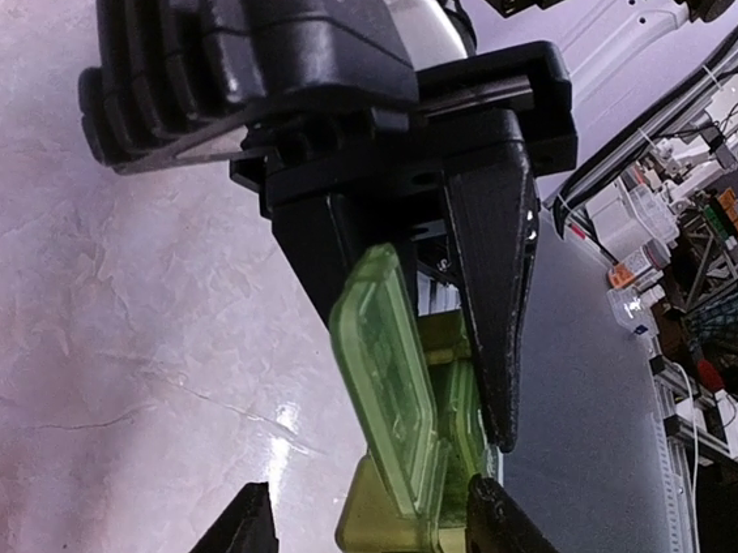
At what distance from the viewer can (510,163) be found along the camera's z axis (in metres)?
0.099

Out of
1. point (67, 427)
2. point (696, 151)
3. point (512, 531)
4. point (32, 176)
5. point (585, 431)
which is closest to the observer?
point (512, 531)

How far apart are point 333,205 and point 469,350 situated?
50 mm

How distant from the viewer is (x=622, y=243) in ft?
2.463

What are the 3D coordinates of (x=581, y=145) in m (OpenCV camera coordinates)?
(0.332, -0.204, 0.648)

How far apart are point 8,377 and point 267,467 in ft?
0.523

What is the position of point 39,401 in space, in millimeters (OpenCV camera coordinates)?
(-176, 67, 198)

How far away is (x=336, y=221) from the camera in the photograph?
0.115 metres

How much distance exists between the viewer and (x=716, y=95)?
0.510 m

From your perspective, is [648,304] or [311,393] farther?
[648,304]

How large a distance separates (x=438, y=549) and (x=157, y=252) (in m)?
0.276

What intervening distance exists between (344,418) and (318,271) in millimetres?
210

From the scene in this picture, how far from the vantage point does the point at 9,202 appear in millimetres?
239

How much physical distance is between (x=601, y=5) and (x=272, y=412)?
41.6 centimetres

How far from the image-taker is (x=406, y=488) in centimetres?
7.0

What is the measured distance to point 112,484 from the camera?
199 mm

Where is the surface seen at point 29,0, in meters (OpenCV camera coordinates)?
(-0.360, -0.293, 0.333)

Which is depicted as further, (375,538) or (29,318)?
(29,318)

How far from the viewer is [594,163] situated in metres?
0.656

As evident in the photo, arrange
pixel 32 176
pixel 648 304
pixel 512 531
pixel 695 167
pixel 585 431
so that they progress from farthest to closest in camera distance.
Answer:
pixel 695 167
pixel 648 304
pixel 585 431
pixel 32 176
pixel 512 531

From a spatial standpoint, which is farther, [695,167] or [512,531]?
[695,167]

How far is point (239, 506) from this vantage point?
0.080 m

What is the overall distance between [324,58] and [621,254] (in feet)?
2.844
